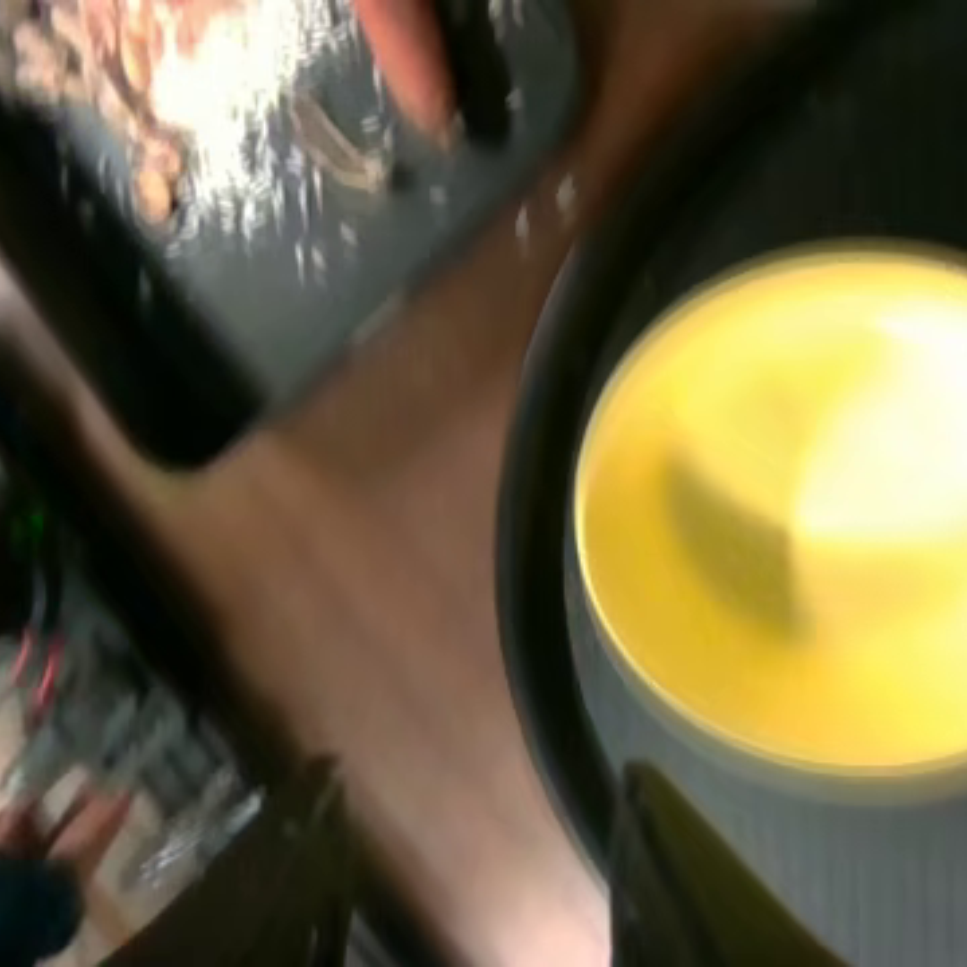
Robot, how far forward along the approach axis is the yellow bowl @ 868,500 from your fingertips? 5.4 in
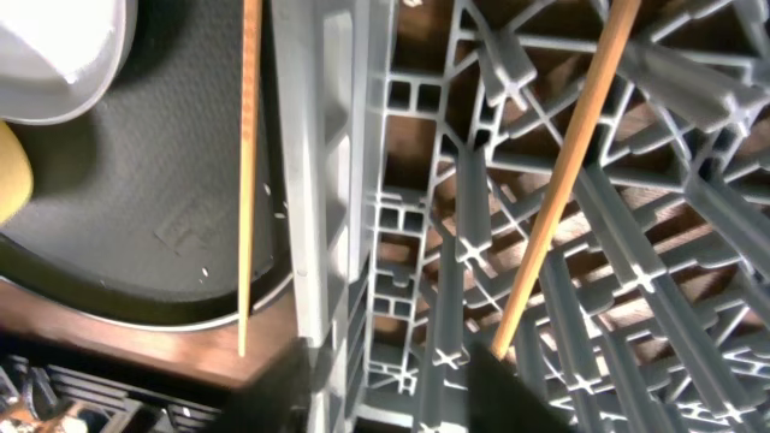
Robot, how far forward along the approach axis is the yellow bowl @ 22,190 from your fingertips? 6.5 in
